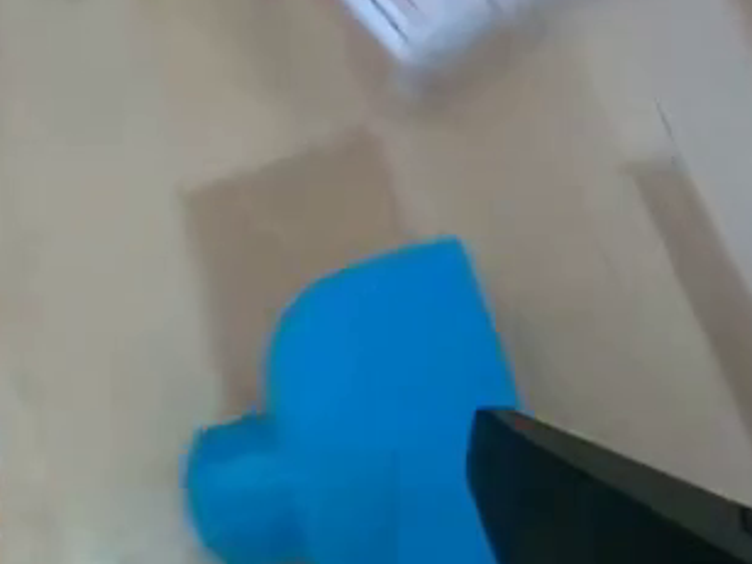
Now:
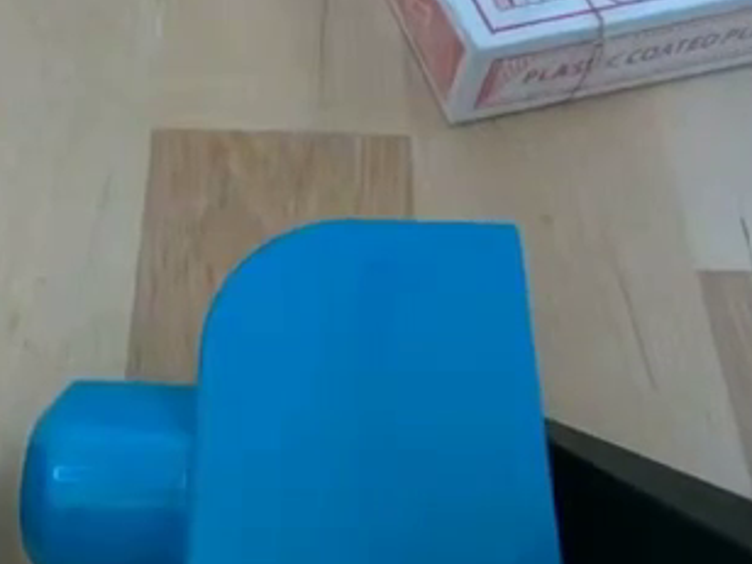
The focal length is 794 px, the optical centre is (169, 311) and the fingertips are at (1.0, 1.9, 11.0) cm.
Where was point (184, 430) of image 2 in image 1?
[281, 452]
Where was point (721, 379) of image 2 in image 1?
[669, 263]
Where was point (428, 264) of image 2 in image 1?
[409, 297]
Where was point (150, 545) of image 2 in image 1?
[279, 528]
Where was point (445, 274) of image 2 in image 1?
[422, 301]
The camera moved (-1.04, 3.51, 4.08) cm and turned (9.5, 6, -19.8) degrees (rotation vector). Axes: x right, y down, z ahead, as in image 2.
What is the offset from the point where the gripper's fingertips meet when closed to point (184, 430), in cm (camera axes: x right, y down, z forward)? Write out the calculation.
In image 1: (281, 452)
Lens distortion: small
With the camera's turn undone = (281, 452) rotated by (-9.5, -6, 19.8) degrees = (122, 606)
Disparity in y = 606 - 430 = 176 px
Pixels from centre = 606 - 311 = 295 px
Depth = (focal length * move down - pixels from centre * move ahead) / disparity = (794 * 3.51 - 295 * 4.08) / 176 = (2786.94 - 1203.6) / 176 = 1583.34 / 176 = 9.0 cm
Right of the camera = (x - centre x) * depth / focal length = (184 - 169) * 9.0 / 794 = 0.2 cm
Down from the camera = (y - centre y) * depth / focal length = (430 - 311) * 9.0 / 794 = 1.3 cm
Offset = (right, down, depth) - fingertips = (0.2, 1.3, 9.0) - (1.0, 1.9, 11.0) = (-0.8, -0.6, -2.0) cm
Between the fingers? maybe
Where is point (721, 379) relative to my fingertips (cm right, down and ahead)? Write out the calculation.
In image 1: (669, 263)
Lens distortion: small
With the camera's turn undone = (669, 263) rotated by (-9.5, -6, 19.8) degrees = (535, 544)
Disparity in x = 535 - 721 = -186 px
Pixels from centre = 535 - 169 = 366 px
Depth = (focal length * move right - pixels from centre * move ahead) / disparity = (794 * (-1.04) - 366 * 4.08) / (-186) = (-825.76 - 1493.28) / (-186) = -2319.04 / (-186) = 12.5 cm
Right of the camera = (x - centre x) * depth / focal length = (721 - 169) * 12.5 / 794 = 8.7 cm
Down from the camera = (y - centre y) * depth / focal length = (379 - 311) * 12.5 / 794 = 1.1 cm
Offset = (right, down, depth) - fingertips = (8.7, 1.1, 12.5) - (1.0, 1.9, 11.0) = (7.7, -0.8, 1.5) cm
Between the fingers? no
